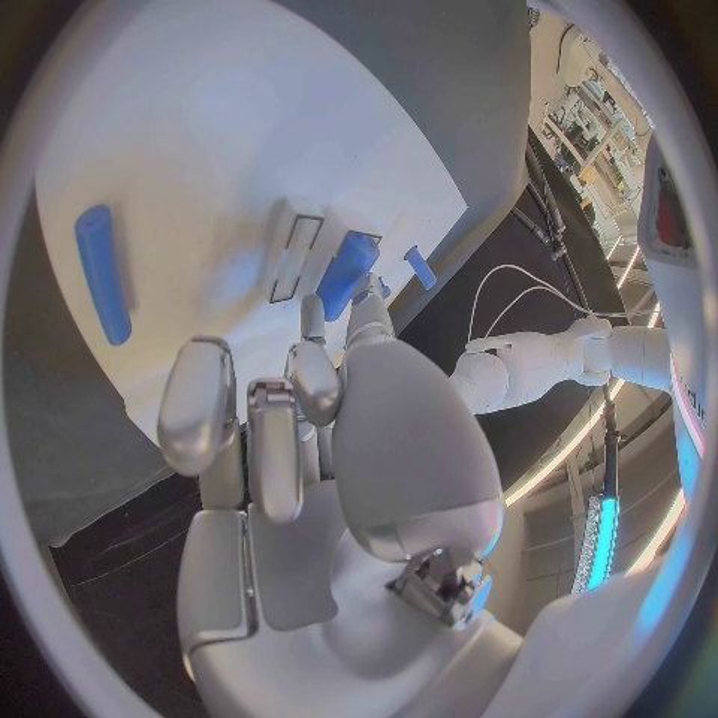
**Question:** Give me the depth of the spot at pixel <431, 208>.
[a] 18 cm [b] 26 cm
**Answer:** a

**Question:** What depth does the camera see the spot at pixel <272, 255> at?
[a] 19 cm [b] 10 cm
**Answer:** b

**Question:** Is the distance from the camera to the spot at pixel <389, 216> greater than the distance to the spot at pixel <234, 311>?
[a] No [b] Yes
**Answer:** b

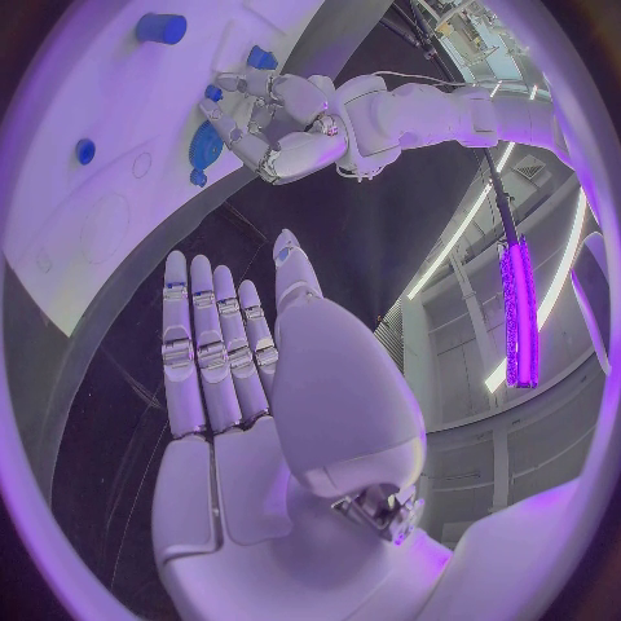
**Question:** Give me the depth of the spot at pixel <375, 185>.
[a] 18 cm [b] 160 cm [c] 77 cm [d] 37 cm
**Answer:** c

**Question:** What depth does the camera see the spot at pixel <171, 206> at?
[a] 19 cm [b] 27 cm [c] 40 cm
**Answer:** a

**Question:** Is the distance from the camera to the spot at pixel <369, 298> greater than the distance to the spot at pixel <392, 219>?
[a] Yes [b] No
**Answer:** a

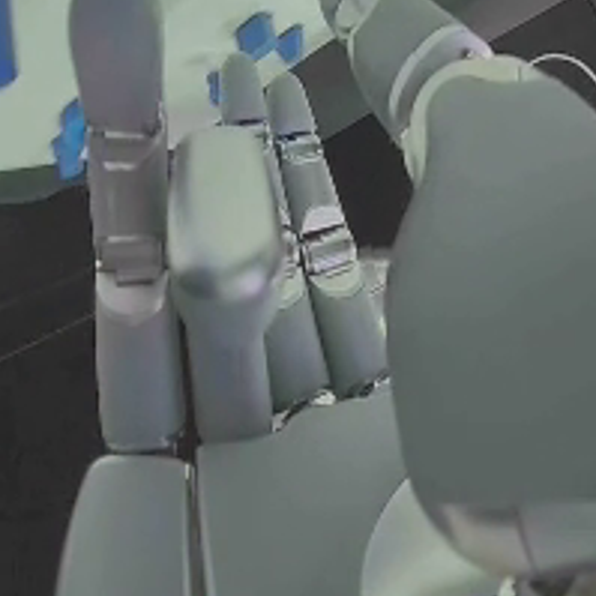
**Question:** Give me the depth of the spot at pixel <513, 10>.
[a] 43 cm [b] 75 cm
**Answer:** a

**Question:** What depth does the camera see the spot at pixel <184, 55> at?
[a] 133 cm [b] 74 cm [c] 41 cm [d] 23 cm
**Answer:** d

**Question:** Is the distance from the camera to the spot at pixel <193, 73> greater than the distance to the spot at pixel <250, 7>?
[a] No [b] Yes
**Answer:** b

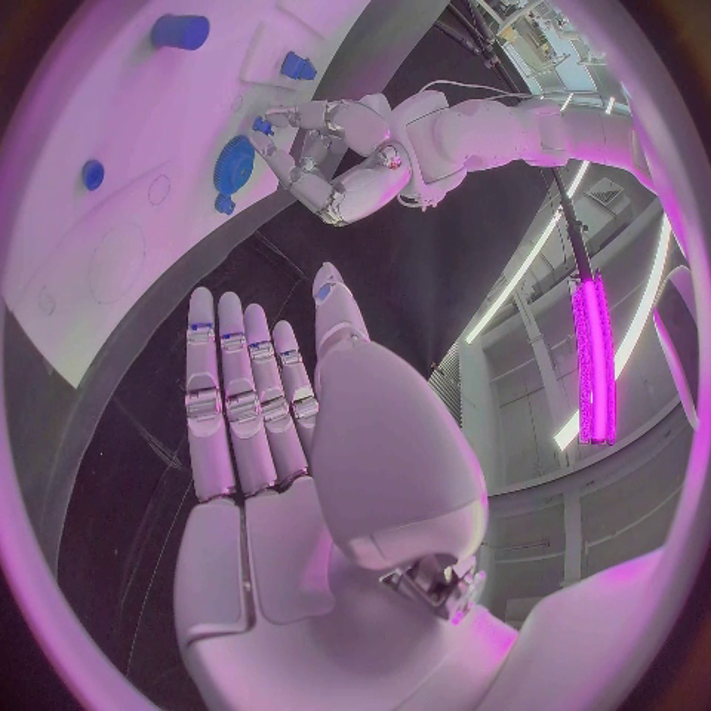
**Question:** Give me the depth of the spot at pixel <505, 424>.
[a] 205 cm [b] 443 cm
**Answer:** a

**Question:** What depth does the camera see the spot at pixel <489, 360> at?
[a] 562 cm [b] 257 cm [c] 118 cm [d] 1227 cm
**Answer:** b

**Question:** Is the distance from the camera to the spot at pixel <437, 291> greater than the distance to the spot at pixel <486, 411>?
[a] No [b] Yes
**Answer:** a

